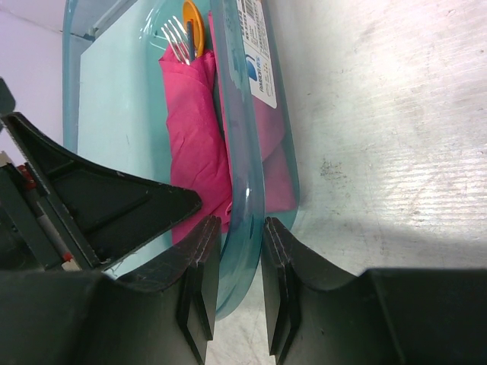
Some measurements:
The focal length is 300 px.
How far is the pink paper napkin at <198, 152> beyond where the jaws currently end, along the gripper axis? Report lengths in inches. 3.6in.
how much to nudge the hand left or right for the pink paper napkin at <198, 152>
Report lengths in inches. Maybe 1.3in to the left.
